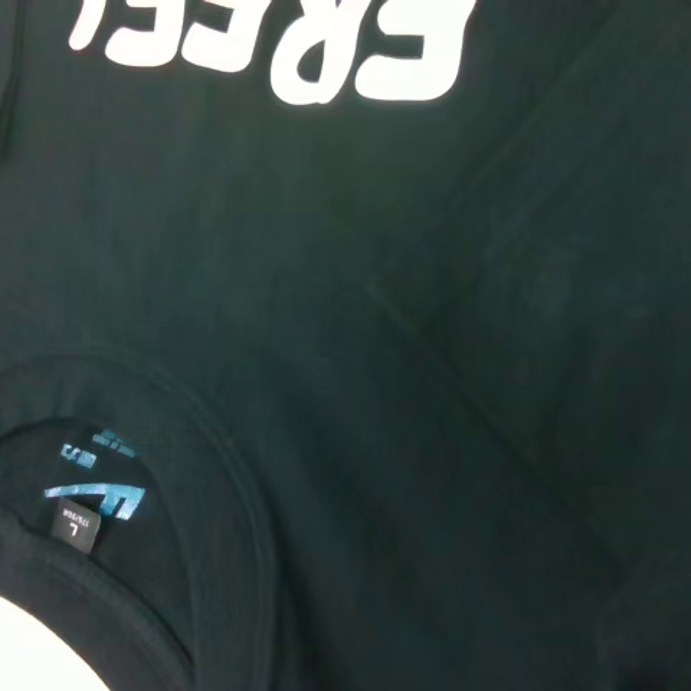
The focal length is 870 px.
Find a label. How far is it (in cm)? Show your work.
Location: (75, 526)
Endpoints: (67, 541), (84, 506)
Size in the image = √((84 − 67)² + (541 − 506)²) = 39 px
Physical size ≈ 1.2 cm
Distance from the camera = focal length × physical size / size in the image = 870 × 1.2 / 39 = 26.8 cm
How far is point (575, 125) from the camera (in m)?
0.230
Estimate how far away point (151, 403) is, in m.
0.277
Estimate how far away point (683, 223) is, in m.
0.211
